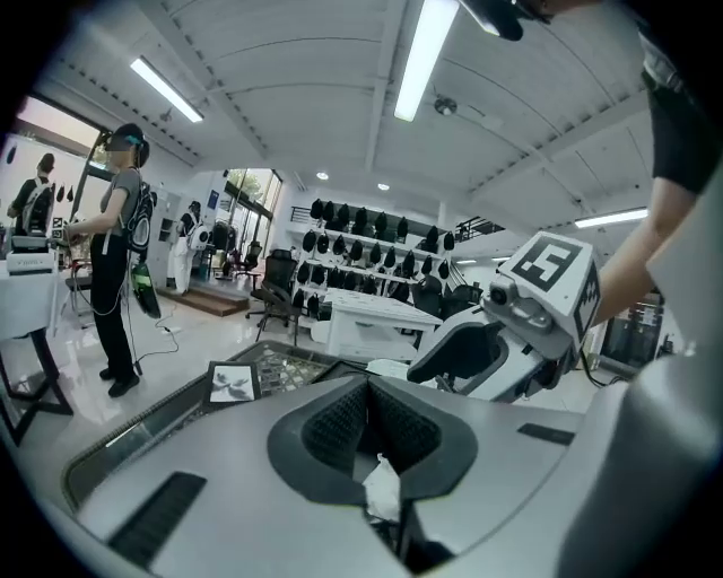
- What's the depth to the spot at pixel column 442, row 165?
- 2.12 metres
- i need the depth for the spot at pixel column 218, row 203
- 3.23 metres
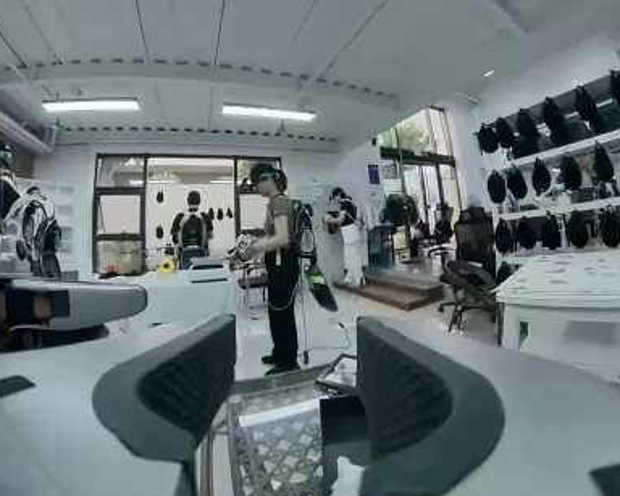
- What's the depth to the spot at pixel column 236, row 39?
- 1.72 metres
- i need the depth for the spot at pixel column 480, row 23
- 1.51 metres
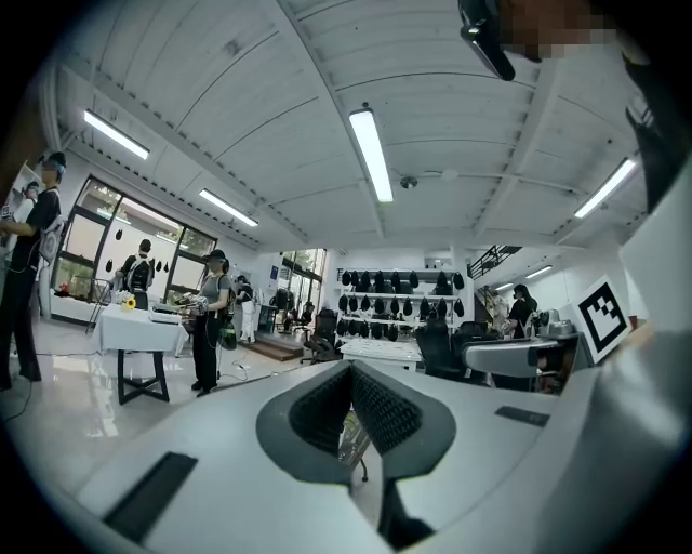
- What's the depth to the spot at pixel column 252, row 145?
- 1.53 metres
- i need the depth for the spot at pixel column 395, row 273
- 2.54 metres
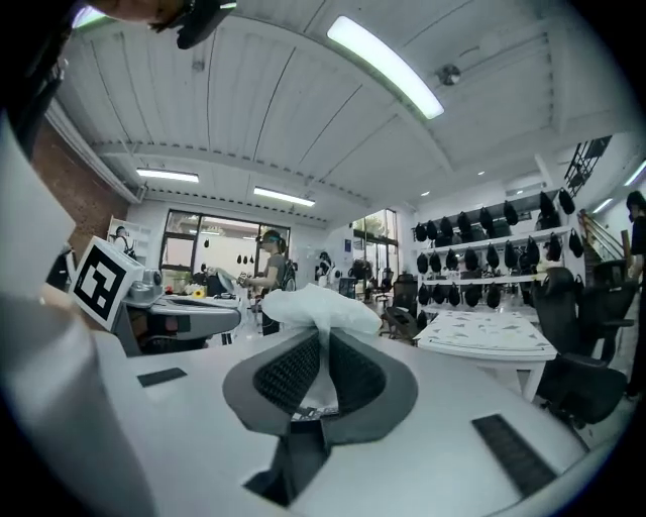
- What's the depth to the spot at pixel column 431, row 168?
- 2.10 metres
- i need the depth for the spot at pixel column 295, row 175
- 2.57 metres
